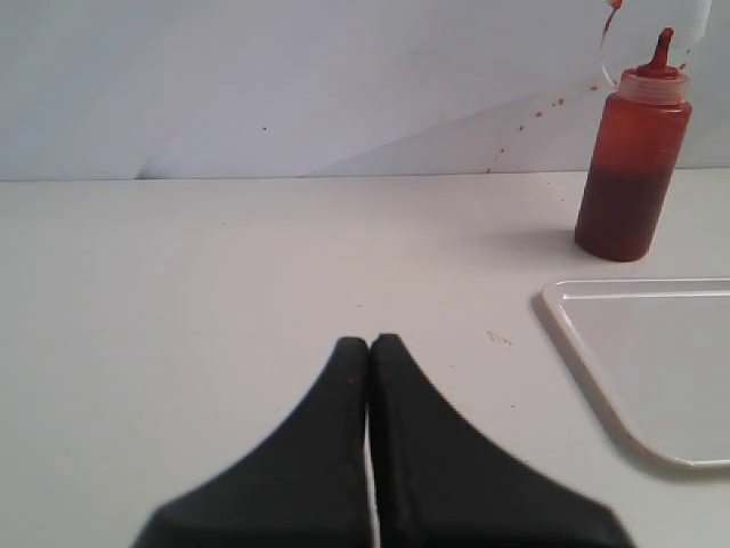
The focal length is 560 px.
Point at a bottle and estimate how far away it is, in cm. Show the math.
Position in the image: (631, 182)
Edge pixels: (601, 256), (672, 30)
Apparent size = √((672 - 601)² + (256 - 30)²) = 237 px
True size ≈ 20.3 cm
Distance from the camera = focal length · true size / apparent size = 560 · 20.3 / 237 = 48.0 cm
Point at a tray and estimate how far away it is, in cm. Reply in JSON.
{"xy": [615, 341], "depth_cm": 42.7}
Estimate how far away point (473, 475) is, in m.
0.067
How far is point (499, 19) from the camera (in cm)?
60.8
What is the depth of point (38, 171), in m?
0.640
